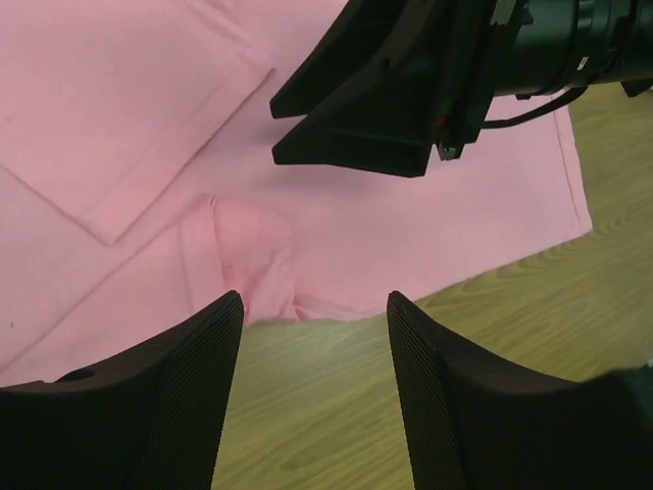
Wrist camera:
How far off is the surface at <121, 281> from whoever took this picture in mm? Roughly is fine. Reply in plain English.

Its depth is about 248 millimeters.

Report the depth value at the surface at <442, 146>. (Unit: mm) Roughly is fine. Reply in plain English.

Around 201 millimeters.

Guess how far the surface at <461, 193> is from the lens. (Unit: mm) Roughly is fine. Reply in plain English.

Maybe 374 millimeters.

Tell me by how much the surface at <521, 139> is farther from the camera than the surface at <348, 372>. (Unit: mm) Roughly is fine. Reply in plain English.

About 93 millimeters.

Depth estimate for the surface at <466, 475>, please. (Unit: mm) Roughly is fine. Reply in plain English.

It's roughly 72 millimeters from the lens.

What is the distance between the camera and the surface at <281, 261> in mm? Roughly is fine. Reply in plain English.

Looks like 294 millimeters.

